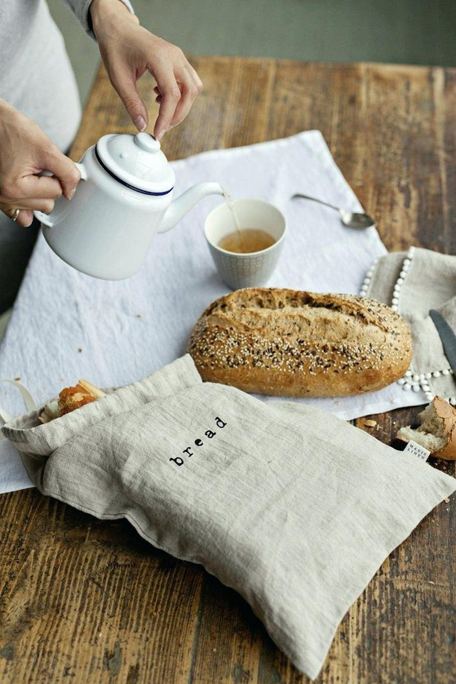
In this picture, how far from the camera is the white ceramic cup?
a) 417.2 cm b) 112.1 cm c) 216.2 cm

b

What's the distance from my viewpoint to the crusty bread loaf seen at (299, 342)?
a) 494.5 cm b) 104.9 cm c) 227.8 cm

b

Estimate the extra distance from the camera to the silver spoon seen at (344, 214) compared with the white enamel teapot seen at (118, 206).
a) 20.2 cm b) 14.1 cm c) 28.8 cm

c

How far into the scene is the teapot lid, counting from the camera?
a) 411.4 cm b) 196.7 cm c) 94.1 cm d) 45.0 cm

c

